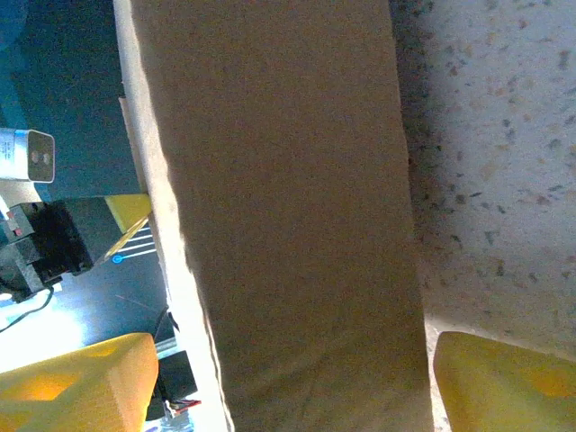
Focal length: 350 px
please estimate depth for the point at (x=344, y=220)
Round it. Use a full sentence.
Measured from the camera, the point at (x=344, y=220) is 8cm away.
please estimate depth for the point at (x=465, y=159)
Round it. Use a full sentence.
Measured from the camera, the point at (x=465, y=159) is 9cm away.
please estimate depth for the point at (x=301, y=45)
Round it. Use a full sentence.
Measured from the camera, the point at (x=301, y=45) is 7cm away.
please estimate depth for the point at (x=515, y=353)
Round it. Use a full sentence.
Measured from the camera, the point at (x=515, y=353) is 8cm away.
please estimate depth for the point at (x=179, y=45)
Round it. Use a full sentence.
Measured from the camera, the point at (x=179, y=45) is 7cm away.
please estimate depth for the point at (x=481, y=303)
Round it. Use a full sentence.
Measured from the camera, the point at (x=481, y=303) is 10cm away.
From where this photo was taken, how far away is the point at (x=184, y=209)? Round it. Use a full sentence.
In camera coordinates, the point at (x=184, y=209) has a depth of 7cm.
